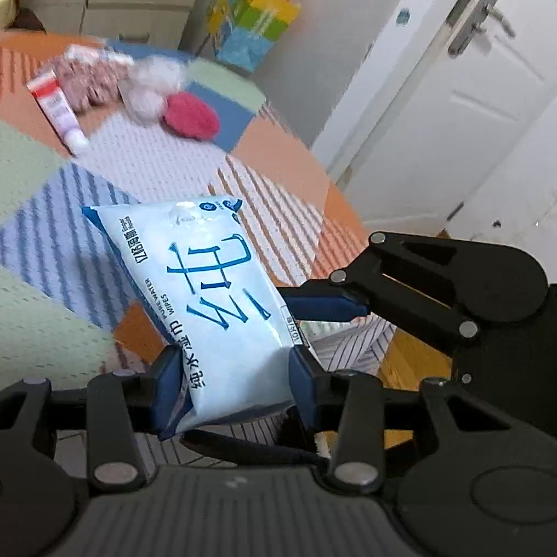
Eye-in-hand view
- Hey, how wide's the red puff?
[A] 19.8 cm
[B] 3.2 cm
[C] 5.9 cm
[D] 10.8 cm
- [C] 5.9 cm
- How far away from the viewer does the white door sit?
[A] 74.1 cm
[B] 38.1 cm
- [A] 74.1 cm
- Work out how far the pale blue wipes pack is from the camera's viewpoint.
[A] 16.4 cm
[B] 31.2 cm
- [A] 16.4 cm
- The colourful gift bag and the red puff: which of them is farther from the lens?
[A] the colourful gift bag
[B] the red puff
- [A] the colourful gift bag
